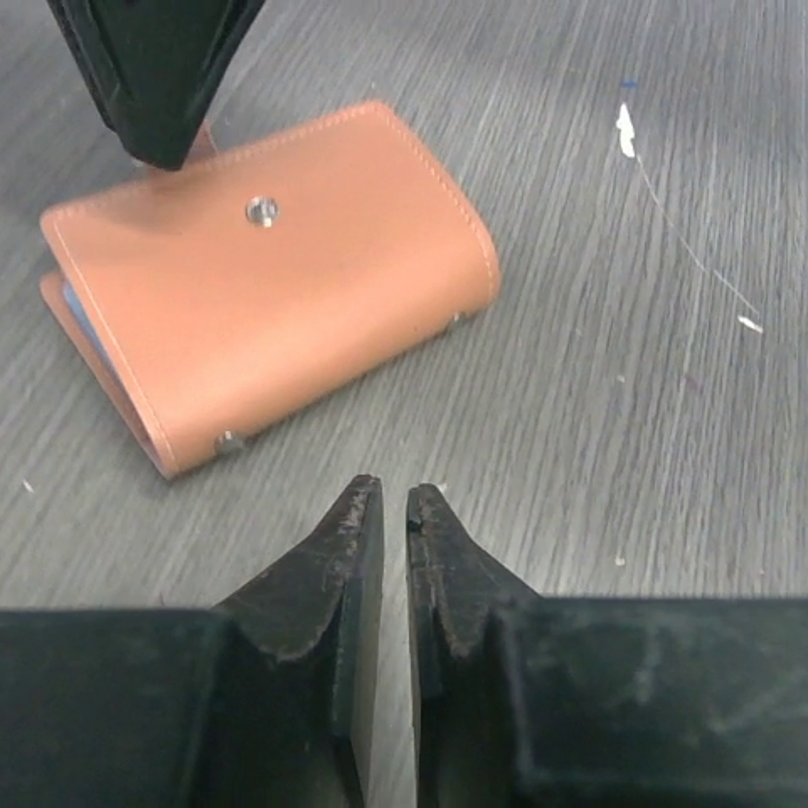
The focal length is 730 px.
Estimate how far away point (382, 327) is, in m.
0.19
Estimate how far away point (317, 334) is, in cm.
18.4
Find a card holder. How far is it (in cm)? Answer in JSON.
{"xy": [265, 268], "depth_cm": 18.8}
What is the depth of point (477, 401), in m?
0.20
